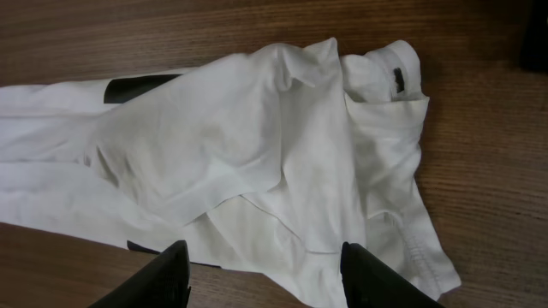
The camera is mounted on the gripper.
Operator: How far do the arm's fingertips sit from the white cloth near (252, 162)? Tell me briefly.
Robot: 7.6 cm.
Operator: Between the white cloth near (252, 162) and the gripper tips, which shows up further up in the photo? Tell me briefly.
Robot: In the photo, the white cloth near (252, 162) appears further up.
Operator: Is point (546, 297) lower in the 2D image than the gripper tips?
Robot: Yes.
